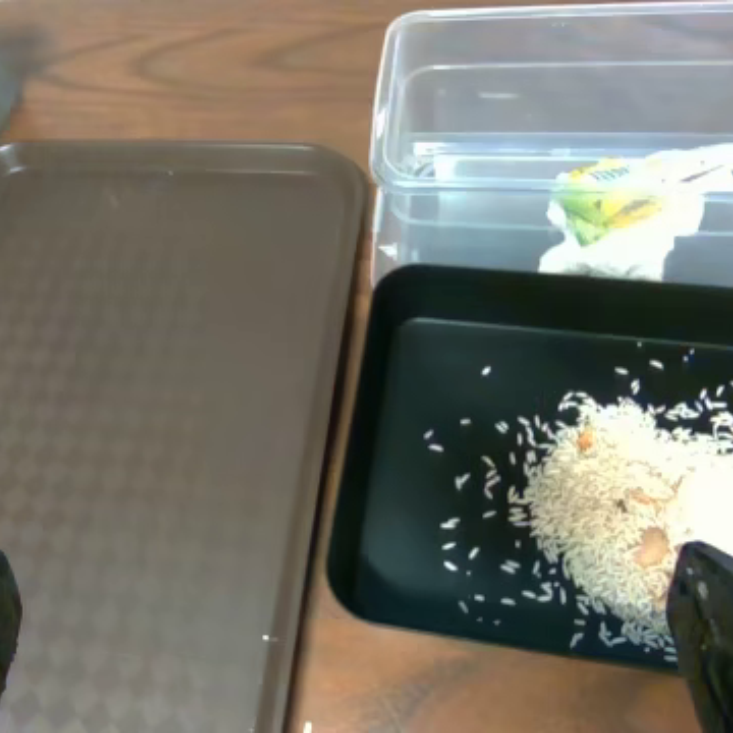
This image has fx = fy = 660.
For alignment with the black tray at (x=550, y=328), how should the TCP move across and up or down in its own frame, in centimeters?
12.3 cm right, 6.6 cm down
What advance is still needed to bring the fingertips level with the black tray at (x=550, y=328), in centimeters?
27.8 cm
